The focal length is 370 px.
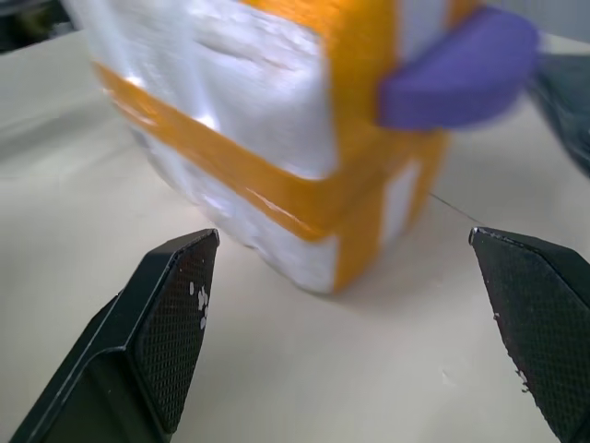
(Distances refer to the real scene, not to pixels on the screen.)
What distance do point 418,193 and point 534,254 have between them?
0.216 m

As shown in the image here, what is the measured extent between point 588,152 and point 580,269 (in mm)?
376

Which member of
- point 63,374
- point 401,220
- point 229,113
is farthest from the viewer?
point 401,220

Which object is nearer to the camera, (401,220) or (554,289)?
(554,289)

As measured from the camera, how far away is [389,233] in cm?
28.1

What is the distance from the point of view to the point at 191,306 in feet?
0.257

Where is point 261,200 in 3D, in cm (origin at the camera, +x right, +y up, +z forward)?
(-1.7, 1.2, 21.5)

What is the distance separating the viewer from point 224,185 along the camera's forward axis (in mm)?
243

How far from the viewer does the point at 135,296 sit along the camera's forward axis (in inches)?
2.55

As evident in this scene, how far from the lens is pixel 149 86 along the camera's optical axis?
0.228m

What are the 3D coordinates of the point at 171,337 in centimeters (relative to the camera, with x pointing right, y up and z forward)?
(-2.3, -2.2, 6.9)

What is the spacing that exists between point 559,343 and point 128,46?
0.803ft

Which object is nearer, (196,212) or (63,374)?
(63,374)

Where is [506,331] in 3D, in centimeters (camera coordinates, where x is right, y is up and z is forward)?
(5.0, -2.6, 8.4)

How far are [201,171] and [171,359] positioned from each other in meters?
0.204

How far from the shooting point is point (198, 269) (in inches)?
3.31

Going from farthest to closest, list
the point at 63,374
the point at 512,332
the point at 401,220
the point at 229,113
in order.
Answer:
the point at 401,220 → the point at 229,113 → the point at 512,332 → the point at 63,374

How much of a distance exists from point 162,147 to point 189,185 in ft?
0.127

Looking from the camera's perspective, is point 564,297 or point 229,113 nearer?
point 564,297

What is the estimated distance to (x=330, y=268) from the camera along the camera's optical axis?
0.243 m

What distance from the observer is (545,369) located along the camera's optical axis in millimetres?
71

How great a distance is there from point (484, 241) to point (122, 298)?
0.086 m

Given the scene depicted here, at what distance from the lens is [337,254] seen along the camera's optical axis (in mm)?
231
